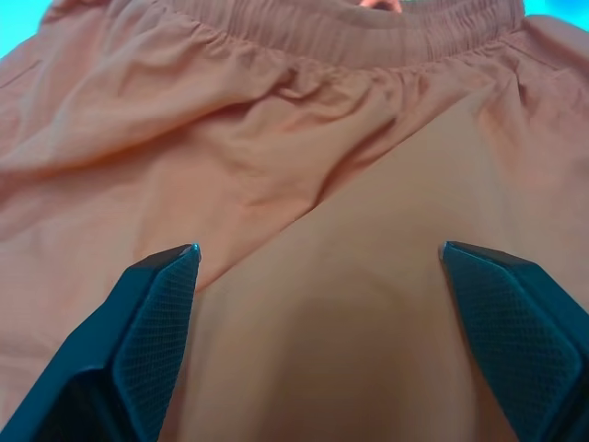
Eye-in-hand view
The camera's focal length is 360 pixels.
What's the camera's distance to the spot at x=190, y=203? (Unit: cm) Format: JSON -> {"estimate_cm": 12.2}
Depth check: is the fabric at x=313, y=184 in front of the spot at x=279, y=412 from the camera's point of view? Format: JSON -> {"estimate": false}
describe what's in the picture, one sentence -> A wrinkled, peach-coloured garment with a gathered elastic waistband fills most of the view, with two gripper fingers reaching in from the bottom corners.
How far away from the viewer does the spot at x=523, y=124 sit? (Unit: cm) Format: JSON -> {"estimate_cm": 13.4}
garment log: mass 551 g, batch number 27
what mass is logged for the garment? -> 551 g
Can you tell how far the spot at x=528, y=90 is from the camera? (Unit: cm) Format: JSON -> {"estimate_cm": 14.2}
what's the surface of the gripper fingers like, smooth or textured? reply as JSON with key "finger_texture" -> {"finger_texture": "textured"}
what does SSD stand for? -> solid-state drive
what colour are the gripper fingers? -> dark teal blue
